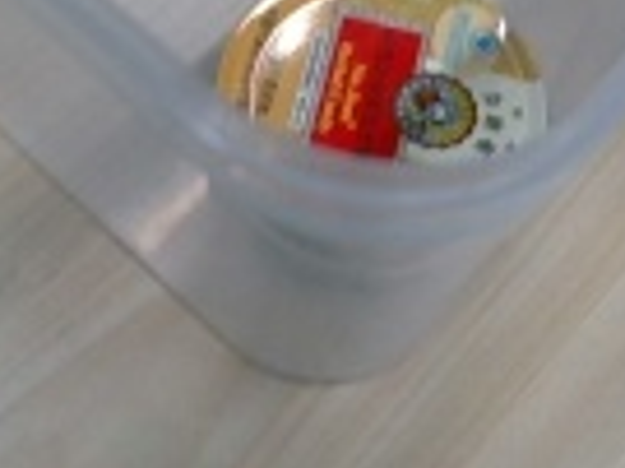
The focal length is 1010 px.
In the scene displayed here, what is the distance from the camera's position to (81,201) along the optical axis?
0.23 meters

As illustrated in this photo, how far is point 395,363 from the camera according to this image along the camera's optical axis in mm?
218

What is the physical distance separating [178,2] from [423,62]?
70 mm

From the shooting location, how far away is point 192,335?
0.22 m

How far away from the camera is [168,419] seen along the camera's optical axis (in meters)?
0.21

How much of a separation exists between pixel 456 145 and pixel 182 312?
0.07 m

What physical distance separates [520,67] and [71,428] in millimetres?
122

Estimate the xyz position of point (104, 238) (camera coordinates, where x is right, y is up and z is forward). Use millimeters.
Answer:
(-47, -1, 224)

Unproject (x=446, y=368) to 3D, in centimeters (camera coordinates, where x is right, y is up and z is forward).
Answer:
(2.8, -2.9, 21.9)

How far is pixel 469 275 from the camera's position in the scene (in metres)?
0.23

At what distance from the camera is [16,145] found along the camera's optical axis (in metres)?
0.23

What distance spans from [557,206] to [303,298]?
6.4cm

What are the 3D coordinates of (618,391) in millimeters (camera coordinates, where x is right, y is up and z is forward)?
(64, -33, 221)

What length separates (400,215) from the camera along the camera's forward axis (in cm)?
12.7

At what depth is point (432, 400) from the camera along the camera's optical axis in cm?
21.6

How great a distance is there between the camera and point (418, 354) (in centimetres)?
22.0
